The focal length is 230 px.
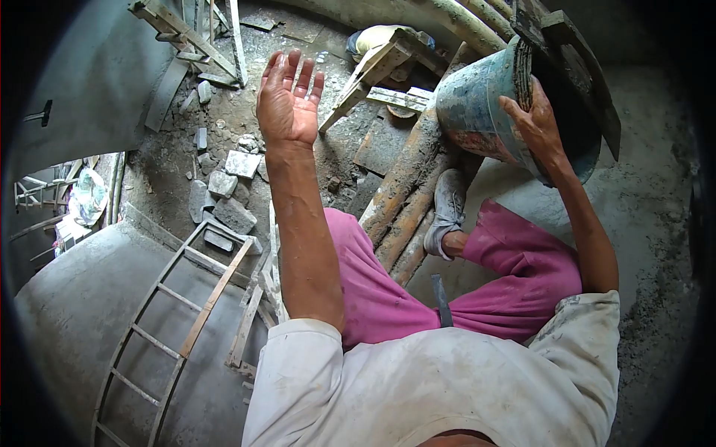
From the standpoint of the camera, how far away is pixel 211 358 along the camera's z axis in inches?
52.80

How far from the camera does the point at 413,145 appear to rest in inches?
23.62

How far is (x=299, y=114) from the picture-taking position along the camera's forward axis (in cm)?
25.3

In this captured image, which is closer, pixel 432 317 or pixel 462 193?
pixel 432 317

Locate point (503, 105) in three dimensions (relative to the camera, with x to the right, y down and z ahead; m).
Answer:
(0.222, -0.187, 0.261)

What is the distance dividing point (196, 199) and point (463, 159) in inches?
85.90

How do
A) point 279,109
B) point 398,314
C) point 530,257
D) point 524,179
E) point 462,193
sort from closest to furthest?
point 279,109
point 530,257
point 398,314
point 462,193
point 524,179

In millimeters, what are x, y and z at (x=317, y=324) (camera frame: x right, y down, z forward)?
(-52, 126, 276)

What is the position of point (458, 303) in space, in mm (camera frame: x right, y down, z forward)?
(211, 159, 431)

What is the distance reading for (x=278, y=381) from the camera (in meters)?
0.21

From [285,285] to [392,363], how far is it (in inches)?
7.03

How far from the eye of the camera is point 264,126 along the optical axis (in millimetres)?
215

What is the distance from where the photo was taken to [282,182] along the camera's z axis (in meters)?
0.24

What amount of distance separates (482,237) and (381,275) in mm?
256

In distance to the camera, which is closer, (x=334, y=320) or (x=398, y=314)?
(x=334, y=320)

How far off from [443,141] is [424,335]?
52.6cm

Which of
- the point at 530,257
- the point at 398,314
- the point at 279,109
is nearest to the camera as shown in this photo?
the point at 279,109

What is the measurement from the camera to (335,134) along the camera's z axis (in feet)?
6.29

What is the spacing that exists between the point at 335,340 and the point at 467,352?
0.582 feet

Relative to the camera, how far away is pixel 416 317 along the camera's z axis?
376mm

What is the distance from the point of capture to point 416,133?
0.60 meters

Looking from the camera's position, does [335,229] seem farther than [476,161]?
No

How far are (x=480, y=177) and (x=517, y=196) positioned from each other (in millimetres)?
315
